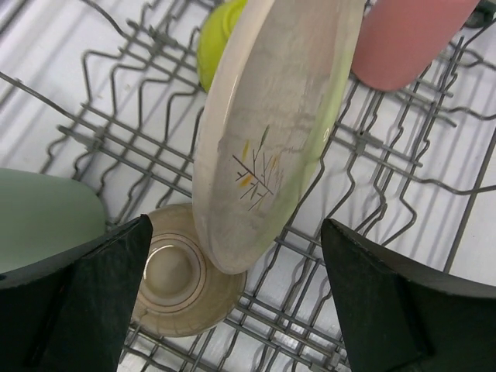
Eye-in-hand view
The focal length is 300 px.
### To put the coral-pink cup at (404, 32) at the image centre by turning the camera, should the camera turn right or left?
right

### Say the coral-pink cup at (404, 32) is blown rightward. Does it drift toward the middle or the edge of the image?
the edge

